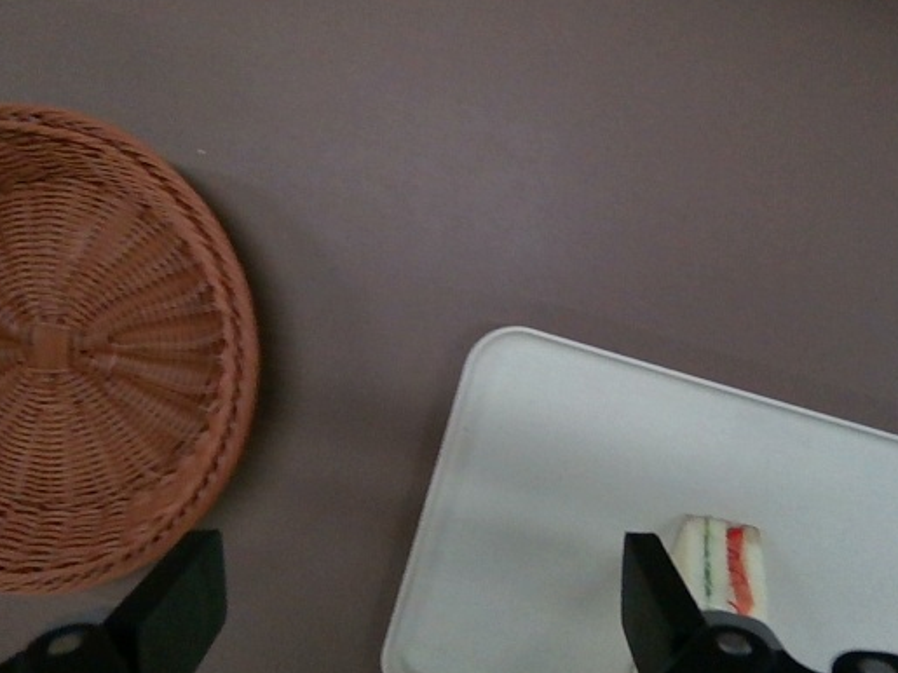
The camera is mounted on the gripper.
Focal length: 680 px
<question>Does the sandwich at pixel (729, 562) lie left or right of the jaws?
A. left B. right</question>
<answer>B.</answer>
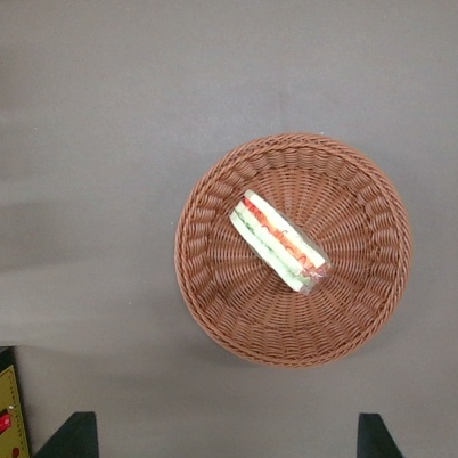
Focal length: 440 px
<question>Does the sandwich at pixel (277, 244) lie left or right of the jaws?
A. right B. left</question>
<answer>A.</answer>
